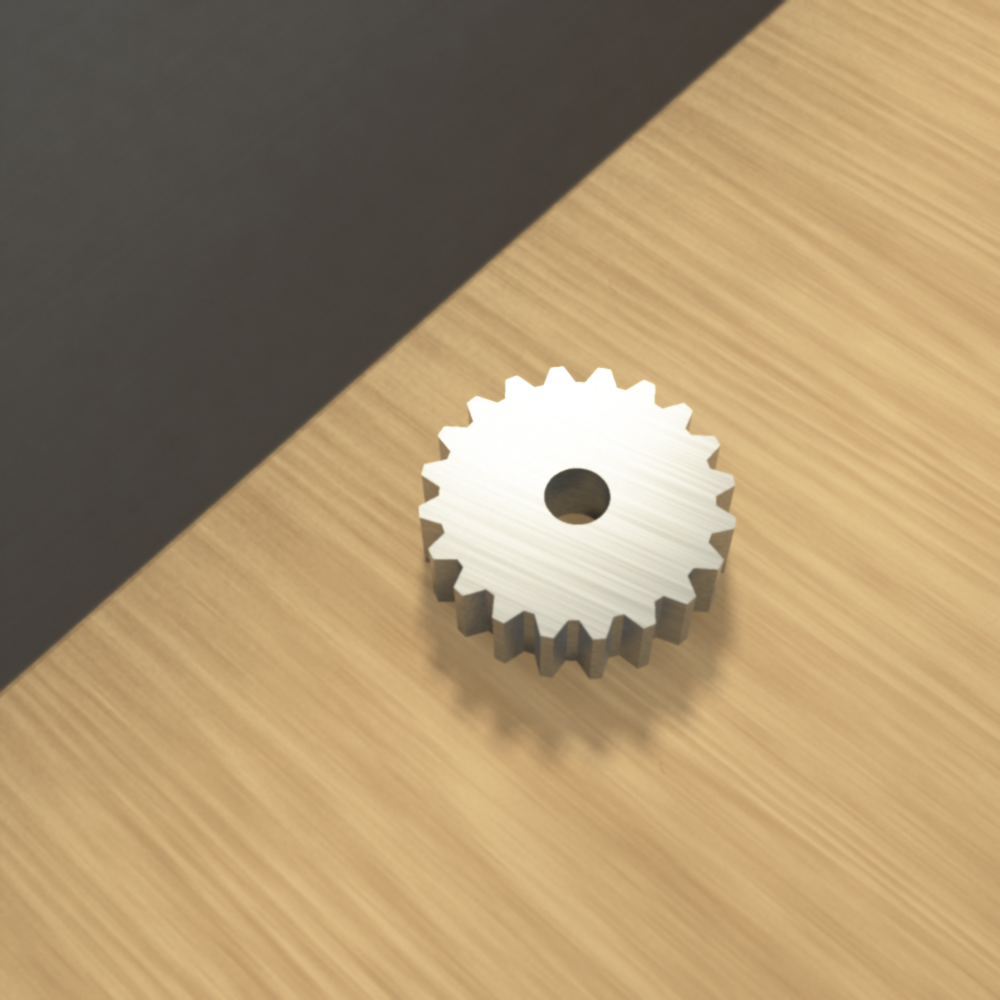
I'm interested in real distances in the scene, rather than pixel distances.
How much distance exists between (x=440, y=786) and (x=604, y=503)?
0.058 metres

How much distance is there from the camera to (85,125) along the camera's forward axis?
0.415 metres

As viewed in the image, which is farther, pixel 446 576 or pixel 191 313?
pixel 191 313

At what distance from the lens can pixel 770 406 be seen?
0.284 m

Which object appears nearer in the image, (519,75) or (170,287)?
(170,287)

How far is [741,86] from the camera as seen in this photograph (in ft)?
1.078

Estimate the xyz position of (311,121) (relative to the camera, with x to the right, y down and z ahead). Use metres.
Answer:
(-0.063, -0.126, 0.494)

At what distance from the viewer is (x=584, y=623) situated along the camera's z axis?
0.244m

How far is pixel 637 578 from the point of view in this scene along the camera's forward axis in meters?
0.248

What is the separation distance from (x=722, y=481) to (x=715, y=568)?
0.68 inches

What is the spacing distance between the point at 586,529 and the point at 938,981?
0.091 m

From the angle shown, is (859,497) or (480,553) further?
(859,497)

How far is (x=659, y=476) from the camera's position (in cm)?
25.8

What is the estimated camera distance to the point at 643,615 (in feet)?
0.801

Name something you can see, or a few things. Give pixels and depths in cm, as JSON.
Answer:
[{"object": "gear", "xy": [557, 564], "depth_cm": 24.9}]

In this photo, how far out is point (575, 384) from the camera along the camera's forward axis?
0.880 feet

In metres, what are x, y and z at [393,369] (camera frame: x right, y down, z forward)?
(-0.021, -0.026, 0.290)

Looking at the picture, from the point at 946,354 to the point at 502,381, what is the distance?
8.7 centimetres
